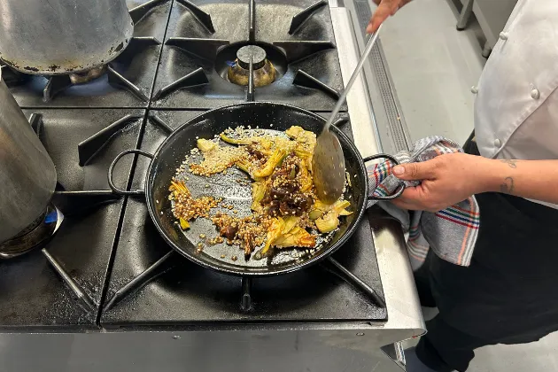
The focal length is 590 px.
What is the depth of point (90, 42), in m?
0.903
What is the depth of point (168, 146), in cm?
89.8
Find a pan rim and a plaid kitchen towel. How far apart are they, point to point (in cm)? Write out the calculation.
Pan rim: at (254, 273), depth ≈ 75.5 cm
Plaid kitchen towel: at (430, 225), depth ≈ 88.5 cm
Offset across the image ≈ 26.1 cm
Depth offset = 88.5 - 75.5 = 13.0 cm
Distance = √(offset across the image² + depth offset²) = √(26.1² + 13.0²) = 29.2 cm
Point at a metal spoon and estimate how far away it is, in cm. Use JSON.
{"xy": [331, 144], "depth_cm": 85.6}
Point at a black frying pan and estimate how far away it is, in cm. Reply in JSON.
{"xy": [242, 192], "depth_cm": 89.7}
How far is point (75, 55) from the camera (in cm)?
90.4
